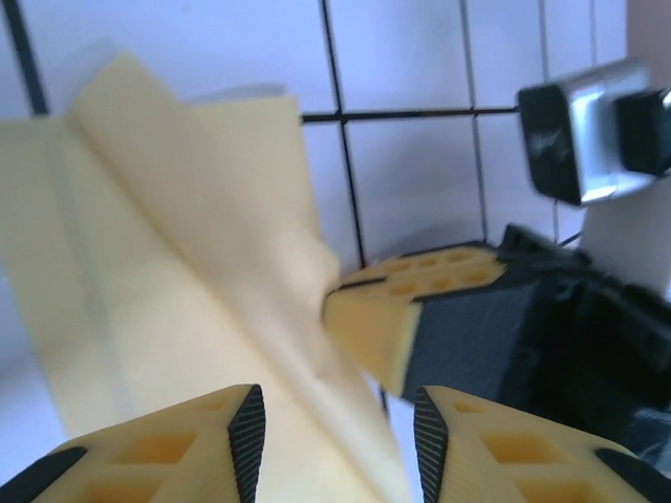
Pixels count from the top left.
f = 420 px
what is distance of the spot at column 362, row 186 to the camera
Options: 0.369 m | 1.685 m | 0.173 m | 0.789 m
0.173 m
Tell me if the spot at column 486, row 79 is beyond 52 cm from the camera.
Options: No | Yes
No
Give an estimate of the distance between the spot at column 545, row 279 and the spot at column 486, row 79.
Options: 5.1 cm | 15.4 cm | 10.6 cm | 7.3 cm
15.4 cm
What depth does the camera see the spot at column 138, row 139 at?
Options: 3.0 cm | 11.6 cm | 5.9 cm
11.6 cm
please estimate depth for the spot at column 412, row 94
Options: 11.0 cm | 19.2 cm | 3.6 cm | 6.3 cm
19.2 cm
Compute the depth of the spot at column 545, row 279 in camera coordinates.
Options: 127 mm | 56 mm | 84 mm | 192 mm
127 mm
